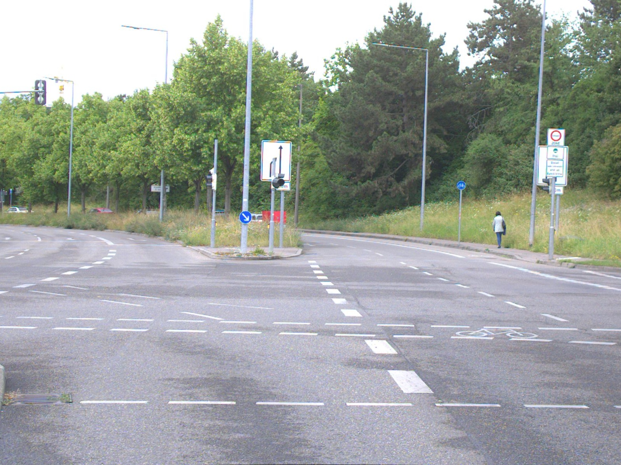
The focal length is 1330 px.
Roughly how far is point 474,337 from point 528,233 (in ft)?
145

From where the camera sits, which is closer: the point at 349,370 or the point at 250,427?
the point at 250,427

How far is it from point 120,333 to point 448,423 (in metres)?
7.23

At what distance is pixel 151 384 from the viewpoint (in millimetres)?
11249

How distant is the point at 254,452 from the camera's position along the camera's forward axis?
329 inches

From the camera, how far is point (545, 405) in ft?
34.6

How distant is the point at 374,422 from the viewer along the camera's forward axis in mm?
9517

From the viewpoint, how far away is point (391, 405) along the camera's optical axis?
10420 mm

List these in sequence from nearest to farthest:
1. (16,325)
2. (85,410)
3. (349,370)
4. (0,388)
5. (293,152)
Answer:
(85,410), (0,388), (349,370), (16,325), (293,152)

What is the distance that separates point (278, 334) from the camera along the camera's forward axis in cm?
1622

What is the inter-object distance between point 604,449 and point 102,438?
10.7 feet

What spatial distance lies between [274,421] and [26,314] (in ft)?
32.3

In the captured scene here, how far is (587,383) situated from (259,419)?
146 inches

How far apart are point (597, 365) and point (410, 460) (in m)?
5.68

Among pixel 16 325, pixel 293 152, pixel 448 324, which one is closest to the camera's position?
pixel 16 325

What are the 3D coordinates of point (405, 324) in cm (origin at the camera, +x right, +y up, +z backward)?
(129, -125, -1819)

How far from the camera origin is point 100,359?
13.1 metres

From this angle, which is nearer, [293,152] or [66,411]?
[66,411]

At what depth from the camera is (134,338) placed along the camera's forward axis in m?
15.4

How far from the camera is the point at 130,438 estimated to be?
8.82m

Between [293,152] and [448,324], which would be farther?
[293,152]

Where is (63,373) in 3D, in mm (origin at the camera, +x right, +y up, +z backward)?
(-2218, -1260, -11945)

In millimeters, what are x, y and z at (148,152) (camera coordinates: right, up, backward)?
(-9540, 4692, -77977)
